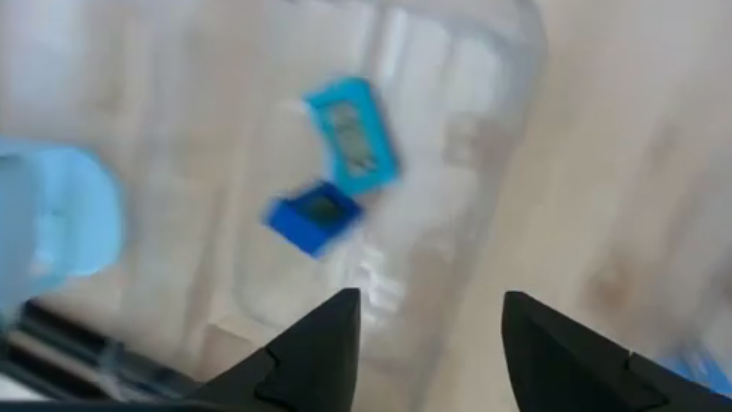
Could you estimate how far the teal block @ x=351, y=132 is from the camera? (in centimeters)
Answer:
28.2
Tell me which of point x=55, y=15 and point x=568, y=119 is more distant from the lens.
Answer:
point x=55, y=15
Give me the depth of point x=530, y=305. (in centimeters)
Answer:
9.4
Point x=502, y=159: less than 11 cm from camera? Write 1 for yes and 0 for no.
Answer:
0
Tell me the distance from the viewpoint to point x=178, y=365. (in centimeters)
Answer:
38.5
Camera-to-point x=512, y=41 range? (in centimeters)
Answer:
25.8
